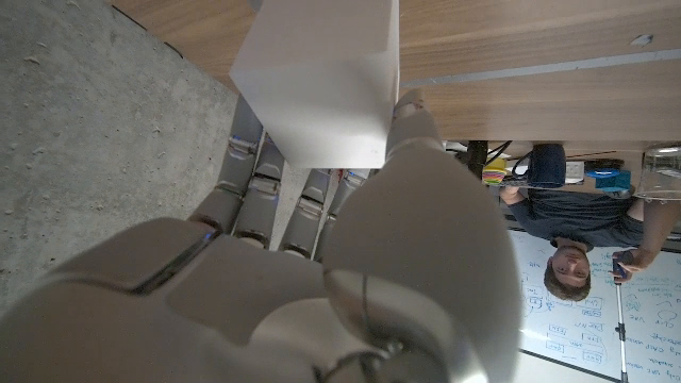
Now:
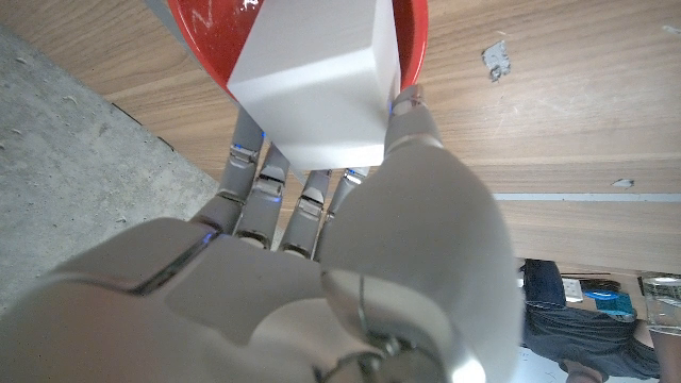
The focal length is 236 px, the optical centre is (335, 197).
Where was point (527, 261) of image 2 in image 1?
[534, 145]
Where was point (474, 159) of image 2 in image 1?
[488, 29]
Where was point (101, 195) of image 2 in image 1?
[133, 107]
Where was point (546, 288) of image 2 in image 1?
[548, 170]
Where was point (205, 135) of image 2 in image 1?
[211, 35]
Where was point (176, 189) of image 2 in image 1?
[194, 99]
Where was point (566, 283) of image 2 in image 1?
[570, 166]
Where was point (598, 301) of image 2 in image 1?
[598, 180]
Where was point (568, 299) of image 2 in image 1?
[569, 180]
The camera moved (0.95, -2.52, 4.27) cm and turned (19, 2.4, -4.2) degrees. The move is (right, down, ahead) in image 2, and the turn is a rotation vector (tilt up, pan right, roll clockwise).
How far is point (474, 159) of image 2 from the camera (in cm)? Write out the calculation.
Match in image 1: (488, 29)
Lens distortion: small, but non-square pixels can throw off triangulation
Depth ≈ 28.6 cm
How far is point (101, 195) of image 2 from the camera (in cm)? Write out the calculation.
Match in image 1: (133, 107)
Lens distortion: small, but non-square pixels can throw off triangulation
Depth ≈ 33.3 cm
